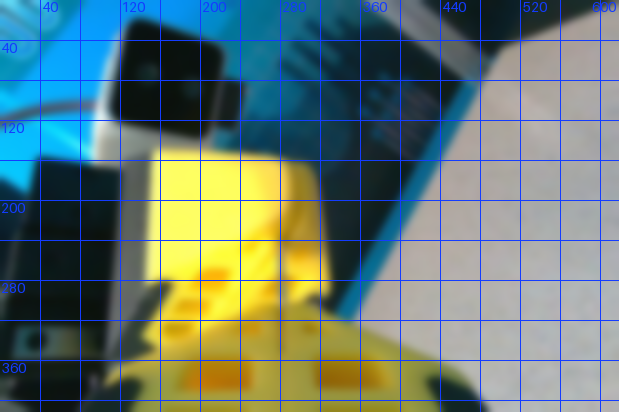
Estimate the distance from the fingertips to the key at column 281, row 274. About 1.2 centimetres.
